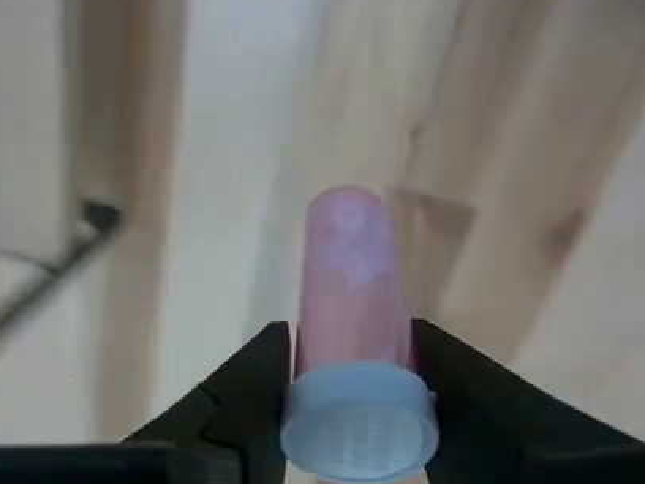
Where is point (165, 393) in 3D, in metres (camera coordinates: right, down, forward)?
(-0.087, 0.083, 0.276)

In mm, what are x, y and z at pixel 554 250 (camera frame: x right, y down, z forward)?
(98, 4, 221)

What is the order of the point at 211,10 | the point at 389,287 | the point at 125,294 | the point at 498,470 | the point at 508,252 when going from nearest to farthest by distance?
the point at 498,470
the point at 389,287
the point at 211,10
the point at 508,252
the point at 125,294

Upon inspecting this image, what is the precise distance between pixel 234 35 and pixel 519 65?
0.351 ft

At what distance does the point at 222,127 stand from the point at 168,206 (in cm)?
4.6

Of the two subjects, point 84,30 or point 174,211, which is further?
point 174,211

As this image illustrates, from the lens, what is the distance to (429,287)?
0.234 meters

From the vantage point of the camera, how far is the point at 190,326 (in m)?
0.256

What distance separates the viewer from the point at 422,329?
10.1 cm

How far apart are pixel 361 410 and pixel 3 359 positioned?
27.7cm

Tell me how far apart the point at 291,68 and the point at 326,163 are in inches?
1.57

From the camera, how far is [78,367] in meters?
0.275

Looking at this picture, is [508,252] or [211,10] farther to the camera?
[508,252]

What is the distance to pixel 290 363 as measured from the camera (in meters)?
0.090

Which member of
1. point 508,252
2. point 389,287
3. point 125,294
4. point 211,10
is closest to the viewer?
point 389,287

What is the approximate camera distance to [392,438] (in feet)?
0.260

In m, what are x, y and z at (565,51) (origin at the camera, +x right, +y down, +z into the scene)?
(0.087, -0.068, 0.189)

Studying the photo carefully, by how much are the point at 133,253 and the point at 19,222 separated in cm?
6.1

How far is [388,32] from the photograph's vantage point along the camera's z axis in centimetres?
19.2

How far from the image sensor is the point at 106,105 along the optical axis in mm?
212

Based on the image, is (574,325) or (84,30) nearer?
(84,30)

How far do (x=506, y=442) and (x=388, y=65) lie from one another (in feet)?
0.533

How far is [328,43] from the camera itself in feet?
0.640
